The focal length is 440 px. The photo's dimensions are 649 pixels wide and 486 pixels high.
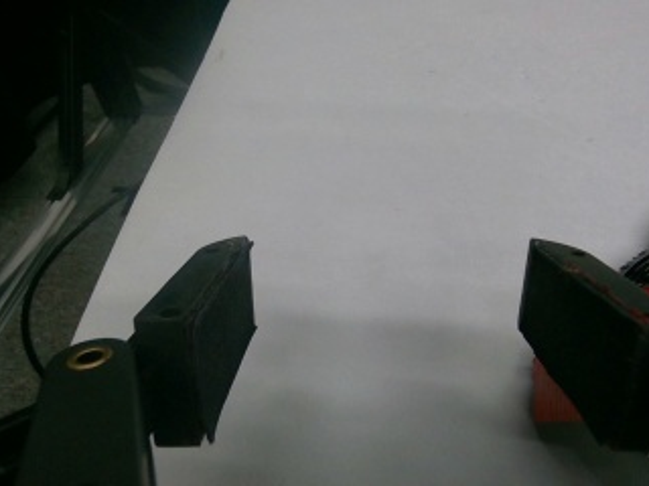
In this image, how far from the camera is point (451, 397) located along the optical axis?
112 mm

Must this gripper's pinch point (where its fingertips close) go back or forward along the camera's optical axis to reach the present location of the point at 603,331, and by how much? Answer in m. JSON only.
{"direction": "back", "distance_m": 0.044}

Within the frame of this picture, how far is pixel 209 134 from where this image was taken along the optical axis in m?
0.185

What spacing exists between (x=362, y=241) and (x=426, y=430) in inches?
2.45

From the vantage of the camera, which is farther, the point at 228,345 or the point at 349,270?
the point at 349,270

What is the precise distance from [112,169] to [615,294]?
46.79 inches

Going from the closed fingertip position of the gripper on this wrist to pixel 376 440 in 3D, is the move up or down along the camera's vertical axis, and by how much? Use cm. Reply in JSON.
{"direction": "down", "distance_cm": 4.2}

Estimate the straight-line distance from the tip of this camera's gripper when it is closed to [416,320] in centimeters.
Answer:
2.5

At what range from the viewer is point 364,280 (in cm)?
13.7

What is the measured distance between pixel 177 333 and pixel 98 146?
1186 mm

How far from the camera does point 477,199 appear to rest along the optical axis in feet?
0.517

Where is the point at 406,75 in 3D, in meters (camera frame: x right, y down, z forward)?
(0.040, -0.082, 0.212)

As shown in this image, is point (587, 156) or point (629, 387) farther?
point (587, 156)

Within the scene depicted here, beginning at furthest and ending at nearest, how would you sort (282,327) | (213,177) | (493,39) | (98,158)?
(98,158) > (493,39) > (213,177) > (282,327)

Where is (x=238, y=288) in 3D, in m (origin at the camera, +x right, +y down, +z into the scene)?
(-0.017, 0.009, 0.086)

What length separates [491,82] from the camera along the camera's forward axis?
0.208m

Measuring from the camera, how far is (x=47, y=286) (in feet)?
3.029

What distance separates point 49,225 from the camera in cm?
99.5

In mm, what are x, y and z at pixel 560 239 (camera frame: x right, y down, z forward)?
(79, -1, 143)

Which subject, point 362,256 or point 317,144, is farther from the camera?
point 317,144

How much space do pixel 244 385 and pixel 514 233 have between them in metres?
0.099

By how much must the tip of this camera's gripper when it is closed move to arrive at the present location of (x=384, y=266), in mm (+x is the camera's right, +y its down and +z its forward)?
(4, 1, 28)

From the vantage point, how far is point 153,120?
120.7 cm

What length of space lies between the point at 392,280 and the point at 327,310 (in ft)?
0.075

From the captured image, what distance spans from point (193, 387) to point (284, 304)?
0.213ft

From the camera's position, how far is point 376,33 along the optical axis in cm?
24.1

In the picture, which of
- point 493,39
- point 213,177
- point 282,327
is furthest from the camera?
point 493,39
